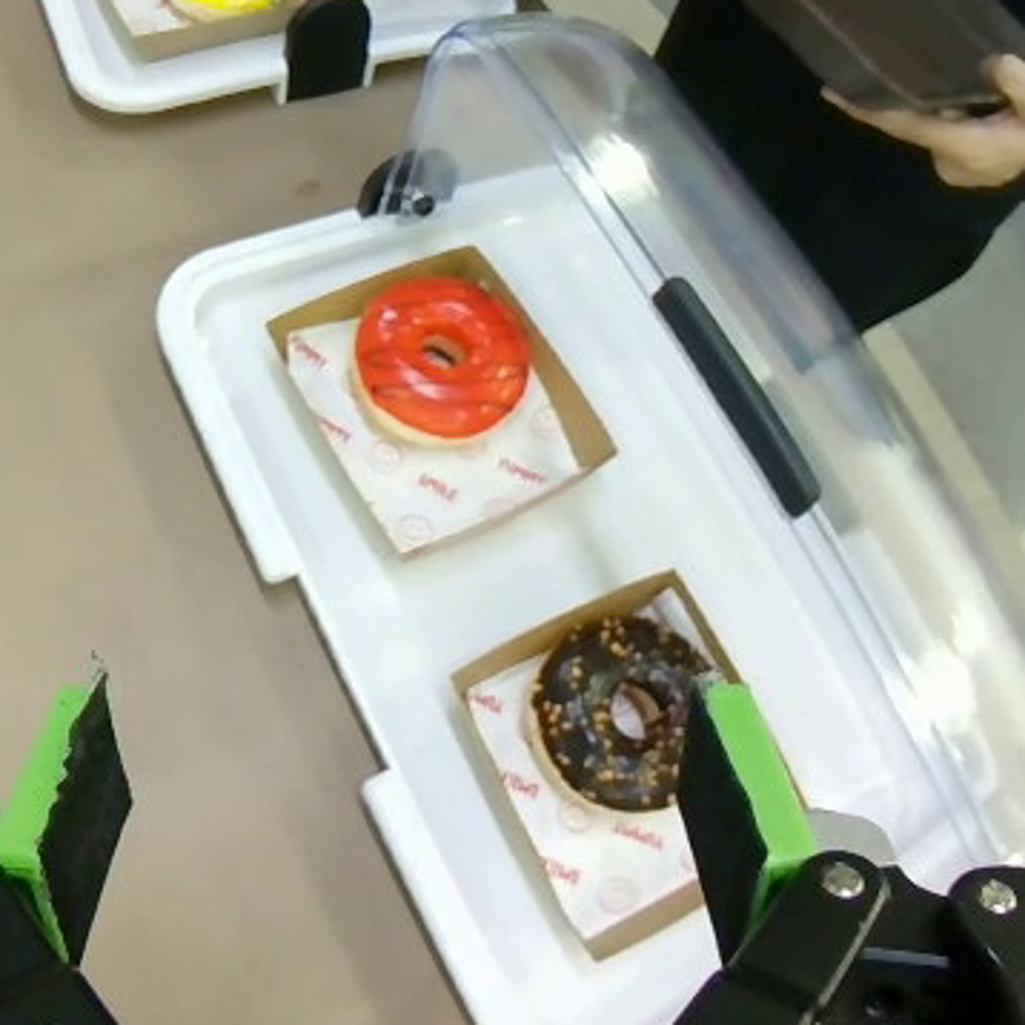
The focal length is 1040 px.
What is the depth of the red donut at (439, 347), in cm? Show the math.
Actual span ≈ 8.7 cm
Edge pixels: (356, 360), (528, 360)
Span in pixels = 528 - 356 = 172 px
Depth = focal length · actual span / span in pixels = 1040 · 8.7 / 172 = 52.6 cm
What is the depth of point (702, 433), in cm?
55.3
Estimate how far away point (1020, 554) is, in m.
1.615
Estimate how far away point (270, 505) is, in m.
0.477
